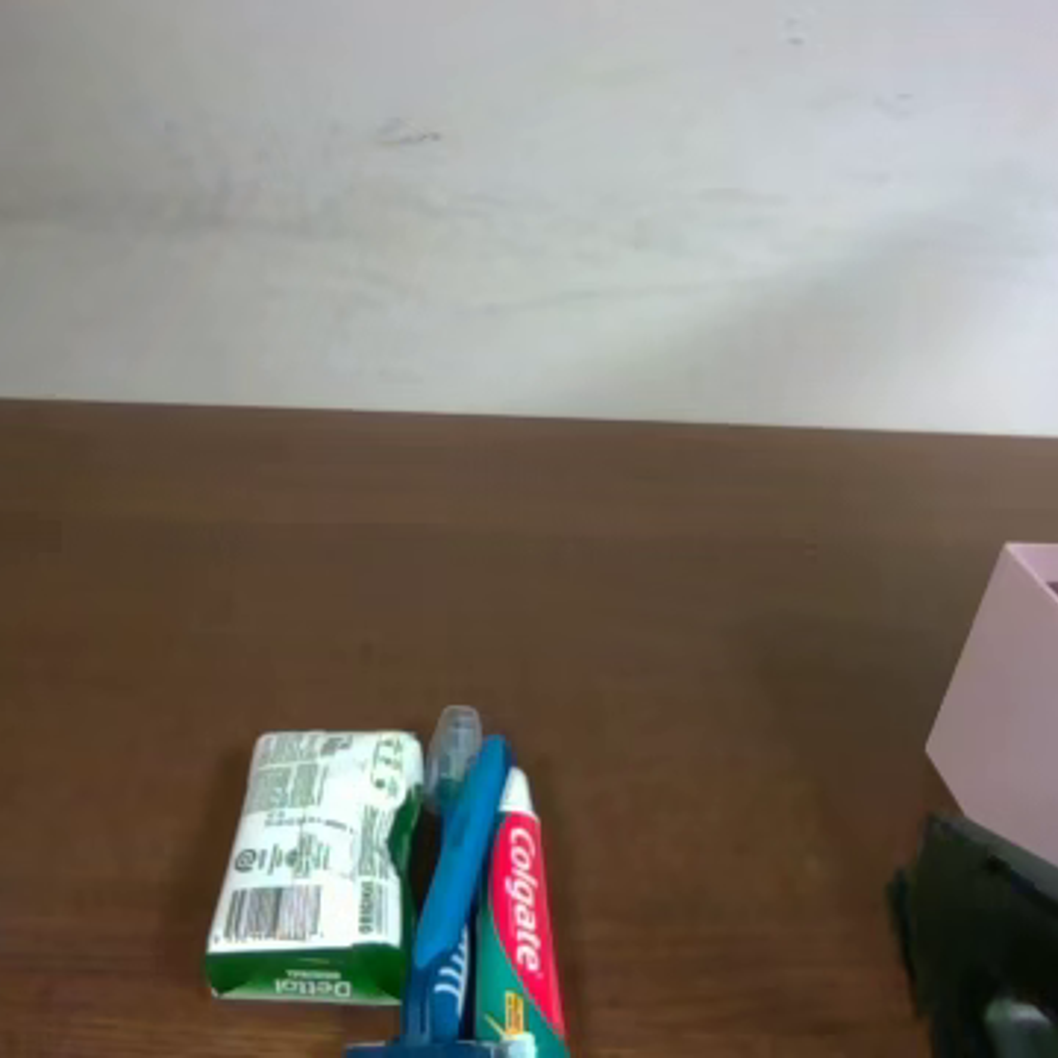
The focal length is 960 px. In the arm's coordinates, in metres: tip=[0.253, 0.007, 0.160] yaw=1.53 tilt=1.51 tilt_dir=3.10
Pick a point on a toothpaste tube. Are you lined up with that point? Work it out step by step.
Toothpaste tube: pixel (515, 983)
Spot straight below the gripper: below the image
Error right in the image ≈ 0.022 m
Error up in the image ≈ 0.094 m
Image right, in the arm's axes = (cos(yaw), sin(yaw)) = (cos(1.53), sin(1.53)) = (0.041, 0.999)
Image up, in the arm's axes = (-sin(yaw), cos(yaw)) = (-0.999, 0.041)
Move = error right × image right + error up × image up = 0.022 × (0.041, 0.999) + 0.094 × (-0.999, 0.041) = (-0.093, 0.026) m
New position = tip + move = (0.253, 0.007) + (-0.093, 0.026) = (0.160, 0.033) m
Distance to move = √((-0.093)² + 0.026²) = 0.097 m
Lined up (within 0.02 m)? 0.097 ≥ 0.02, so no
